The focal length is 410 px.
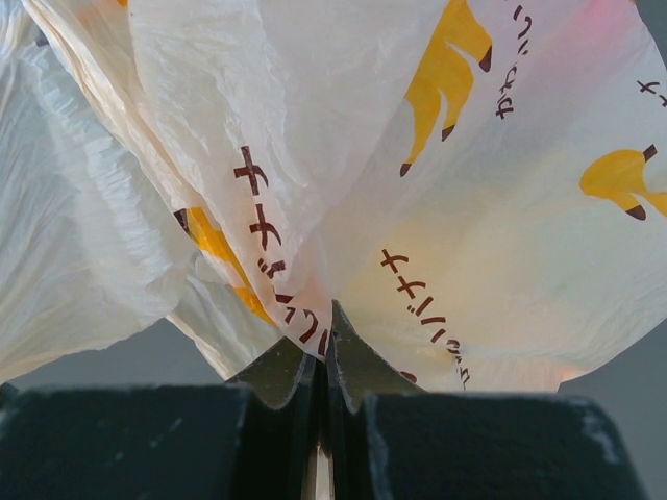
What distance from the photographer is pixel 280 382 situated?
0.255ft

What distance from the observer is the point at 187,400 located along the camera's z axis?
33mm

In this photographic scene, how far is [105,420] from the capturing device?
3.2 centimetres

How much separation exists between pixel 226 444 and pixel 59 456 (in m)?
0.012

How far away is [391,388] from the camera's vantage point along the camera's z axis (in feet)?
0.249

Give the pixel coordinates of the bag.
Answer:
(417, 156)

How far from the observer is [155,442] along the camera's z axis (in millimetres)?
31

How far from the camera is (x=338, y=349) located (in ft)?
0.321

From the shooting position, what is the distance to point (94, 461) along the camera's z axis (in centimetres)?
3.0

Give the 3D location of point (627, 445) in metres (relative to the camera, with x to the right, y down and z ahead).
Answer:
(0.226, 0.147, 0.309)

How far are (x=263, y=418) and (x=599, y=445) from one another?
0.028 m

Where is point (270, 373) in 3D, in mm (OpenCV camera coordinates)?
(-13, 25, 83)

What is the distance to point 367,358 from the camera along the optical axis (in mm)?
92

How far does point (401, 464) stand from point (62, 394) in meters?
0.027
